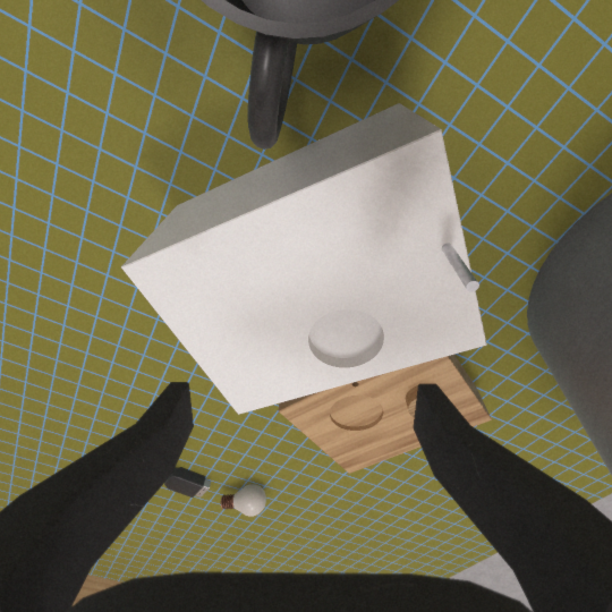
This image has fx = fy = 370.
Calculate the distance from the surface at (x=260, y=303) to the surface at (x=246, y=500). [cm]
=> Around 29cm
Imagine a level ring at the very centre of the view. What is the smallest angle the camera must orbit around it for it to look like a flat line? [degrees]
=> Around 56 degrees
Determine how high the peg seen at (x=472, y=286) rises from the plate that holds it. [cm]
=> Around 3cm
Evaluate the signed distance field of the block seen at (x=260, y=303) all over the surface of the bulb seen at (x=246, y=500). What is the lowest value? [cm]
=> Around 20cm
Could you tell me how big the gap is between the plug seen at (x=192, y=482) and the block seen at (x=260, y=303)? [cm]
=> Around 20cm
